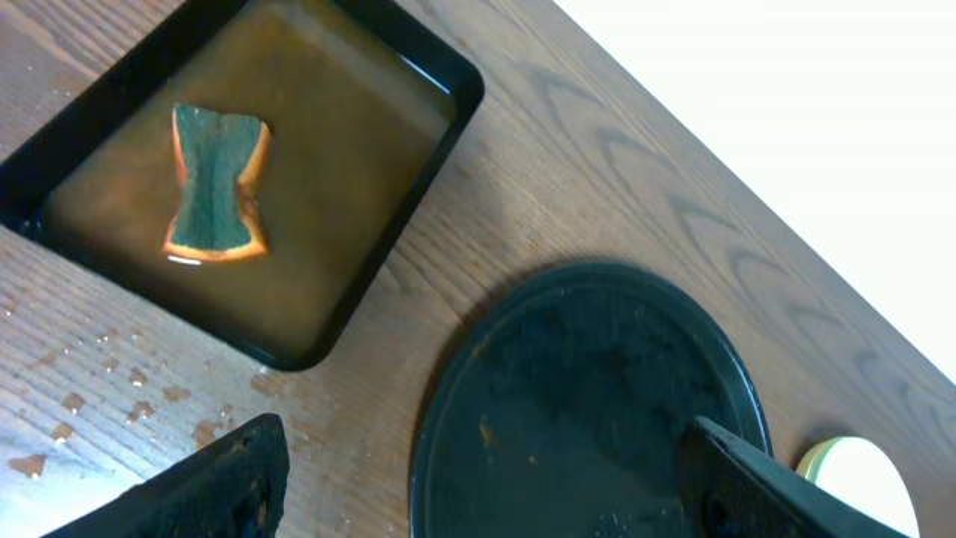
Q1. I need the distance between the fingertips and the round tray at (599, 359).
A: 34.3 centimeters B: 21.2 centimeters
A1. A: 34.3 centimeters

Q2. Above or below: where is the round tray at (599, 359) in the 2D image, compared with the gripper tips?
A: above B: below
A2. A: above

